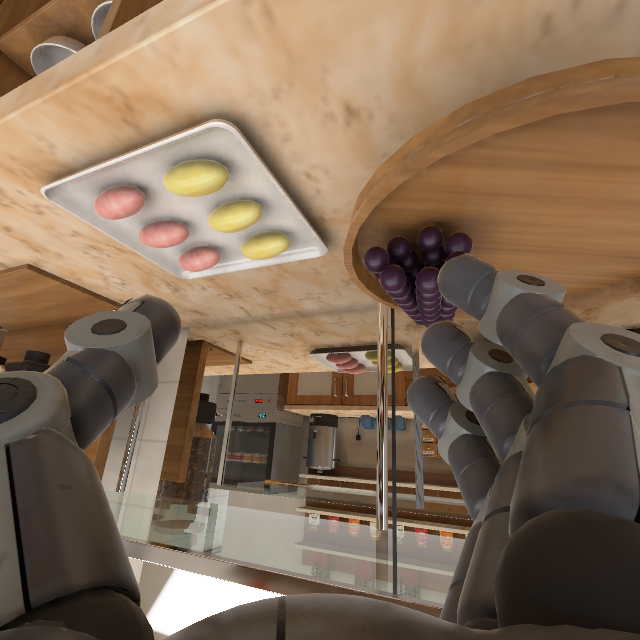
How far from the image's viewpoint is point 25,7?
2.523ft

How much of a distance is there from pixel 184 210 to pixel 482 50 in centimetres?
38.6

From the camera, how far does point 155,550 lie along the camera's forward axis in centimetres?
33.1

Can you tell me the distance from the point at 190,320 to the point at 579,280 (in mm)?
837

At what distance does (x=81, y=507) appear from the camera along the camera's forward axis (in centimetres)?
7.0

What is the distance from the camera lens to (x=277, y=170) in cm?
42.7

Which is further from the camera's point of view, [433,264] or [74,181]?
[74,181]

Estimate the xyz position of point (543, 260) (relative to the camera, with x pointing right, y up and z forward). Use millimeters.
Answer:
(221, 59, 361)

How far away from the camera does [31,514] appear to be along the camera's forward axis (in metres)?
0.06

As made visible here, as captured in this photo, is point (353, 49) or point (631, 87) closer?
point (631, 87)

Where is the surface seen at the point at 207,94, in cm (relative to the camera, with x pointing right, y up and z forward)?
(-10.5, 21.1, 34.1)

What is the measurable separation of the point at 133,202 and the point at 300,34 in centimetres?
28.1

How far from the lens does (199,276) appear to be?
0.66 meters

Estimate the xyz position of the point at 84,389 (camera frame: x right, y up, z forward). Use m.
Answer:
(-0.065, -0.019, 0.101)

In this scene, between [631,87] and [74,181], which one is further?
[74,181]

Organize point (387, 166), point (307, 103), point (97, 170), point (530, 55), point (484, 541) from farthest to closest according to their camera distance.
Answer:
point (97, 170), point (307, 103), point (530, 55), point (387, 166), point (484, 541)

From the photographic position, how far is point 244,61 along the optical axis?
0.31 metres

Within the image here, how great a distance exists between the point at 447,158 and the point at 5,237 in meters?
0.71

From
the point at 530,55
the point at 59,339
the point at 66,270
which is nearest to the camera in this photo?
the point at 530,55

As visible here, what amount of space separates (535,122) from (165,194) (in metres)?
0.42

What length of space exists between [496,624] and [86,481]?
83 mm

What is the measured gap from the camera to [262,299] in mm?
793

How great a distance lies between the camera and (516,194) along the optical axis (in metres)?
0.28
